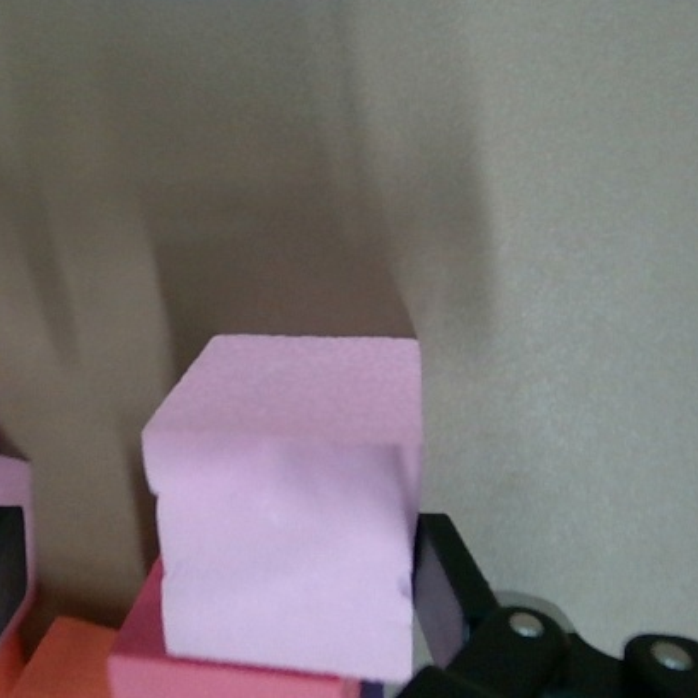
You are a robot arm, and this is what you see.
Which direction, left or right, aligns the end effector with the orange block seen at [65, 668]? Left
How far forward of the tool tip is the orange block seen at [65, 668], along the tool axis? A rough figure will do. 6 cm
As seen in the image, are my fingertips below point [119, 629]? No
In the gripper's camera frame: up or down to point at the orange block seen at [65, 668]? Down
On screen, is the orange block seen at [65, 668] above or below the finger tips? Below
